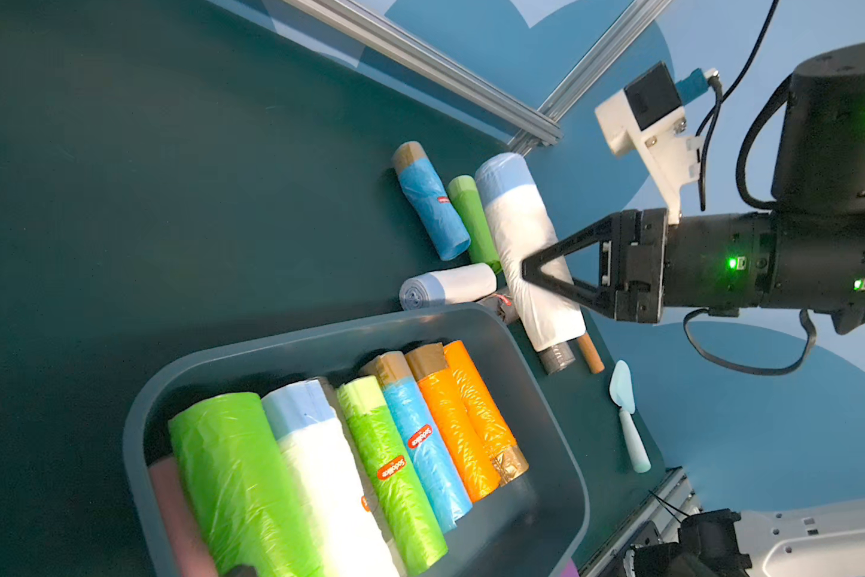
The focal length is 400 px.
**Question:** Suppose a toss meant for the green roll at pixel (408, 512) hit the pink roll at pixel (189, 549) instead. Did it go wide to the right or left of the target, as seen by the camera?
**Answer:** Left

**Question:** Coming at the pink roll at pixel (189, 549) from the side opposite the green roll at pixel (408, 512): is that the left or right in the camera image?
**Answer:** Left

